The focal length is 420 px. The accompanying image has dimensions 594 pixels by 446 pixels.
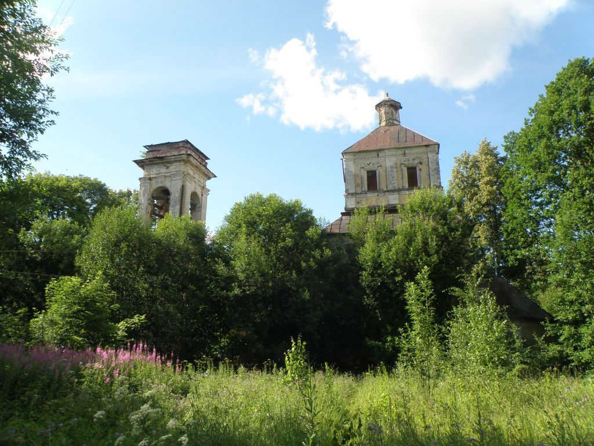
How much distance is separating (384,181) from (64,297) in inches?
767

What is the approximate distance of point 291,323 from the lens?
57.7ft

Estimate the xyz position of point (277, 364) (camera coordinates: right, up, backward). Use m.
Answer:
(-0.76, -5.53, -16.58)

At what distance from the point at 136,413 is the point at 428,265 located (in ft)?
48.3

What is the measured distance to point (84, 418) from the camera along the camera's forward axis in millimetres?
6305

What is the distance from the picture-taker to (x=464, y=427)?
5730mm

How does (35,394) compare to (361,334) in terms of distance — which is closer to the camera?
(35,394)

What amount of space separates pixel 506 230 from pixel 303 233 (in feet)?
34.2

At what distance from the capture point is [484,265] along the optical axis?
19000 millimetres

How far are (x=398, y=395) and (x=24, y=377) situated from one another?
658cm

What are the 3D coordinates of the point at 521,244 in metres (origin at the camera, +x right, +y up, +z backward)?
(10.84, -1.02, -20.42)

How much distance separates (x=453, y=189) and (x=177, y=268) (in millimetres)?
18598

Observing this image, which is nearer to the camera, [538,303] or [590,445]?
[590,445]

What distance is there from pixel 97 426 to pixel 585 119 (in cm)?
2121

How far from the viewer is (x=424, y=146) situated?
26141 mm

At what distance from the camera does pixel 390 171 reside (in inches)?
1033

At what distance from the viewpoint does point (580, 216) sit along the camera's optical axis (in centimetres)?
1783

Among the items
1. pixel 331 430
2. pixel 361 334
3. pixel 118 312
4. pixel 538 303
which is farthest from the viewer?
pixel 538 303

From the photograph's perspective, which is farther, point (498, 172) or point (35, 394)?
point (498, 172)

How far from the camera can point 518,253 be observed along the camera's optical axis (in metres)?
20.4

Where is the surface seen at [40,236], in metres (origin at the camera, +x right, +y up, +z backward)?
(-12.24, -0.62, -20.19)

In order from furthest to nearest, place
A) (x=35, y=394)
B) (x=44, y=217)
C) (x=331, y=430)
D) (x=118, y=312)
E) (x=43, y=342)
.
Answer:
(x=44, y=217)
(x=118, y=312)
(x=43, y=342)
(x=35, y=394)
(x=331, y=430)

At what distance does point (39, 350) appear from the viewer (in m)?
8.77
